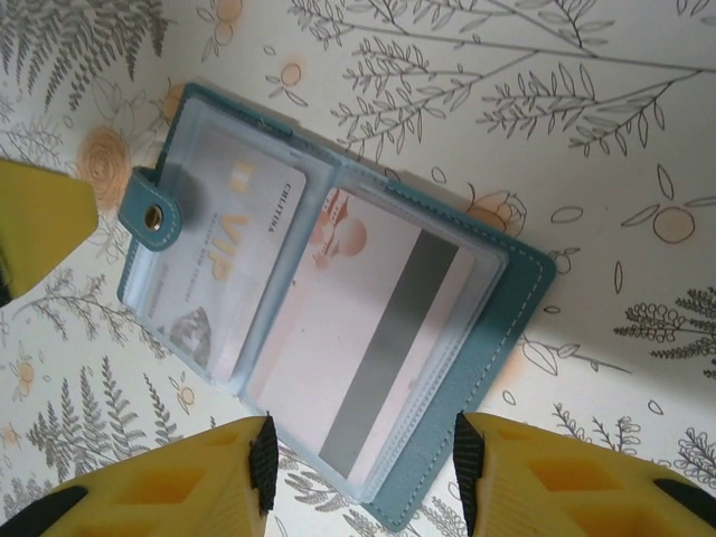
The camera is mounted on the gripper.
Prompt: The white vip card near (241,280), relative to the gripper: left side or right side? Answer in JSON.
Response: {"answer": "left"}

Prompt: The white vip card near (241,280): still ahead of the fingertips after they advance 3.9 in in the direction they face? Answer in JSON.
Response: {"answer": false}

